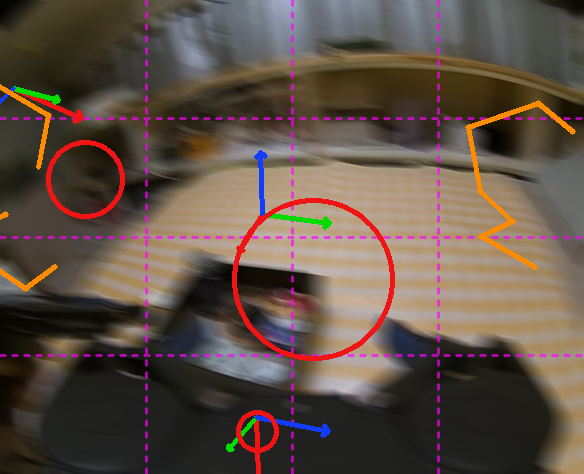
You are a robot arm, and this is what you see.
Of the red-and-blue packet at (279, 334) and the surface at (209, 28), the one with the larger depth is the surface at (209, 28).
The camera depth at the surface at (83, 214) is 133.6 cm.
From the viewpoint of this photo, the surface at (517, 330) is 29.3 cm away.
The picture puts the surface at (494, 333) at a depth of 30.4 cm.
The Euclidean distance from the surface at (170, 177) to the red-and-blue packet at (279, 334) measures 87.1 cm.
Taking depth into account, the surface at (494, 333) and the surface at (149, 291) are 60.0 cm apart.
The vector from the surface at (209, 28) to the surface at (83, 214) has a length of 134.2 cm.
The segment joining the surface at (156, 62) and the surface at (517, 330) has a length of 156.8 cm.
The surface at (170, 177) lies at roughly 95.6 cm from the camera.
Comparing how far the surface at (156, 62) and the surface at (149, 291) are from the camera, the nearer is the surface at (149, 291).
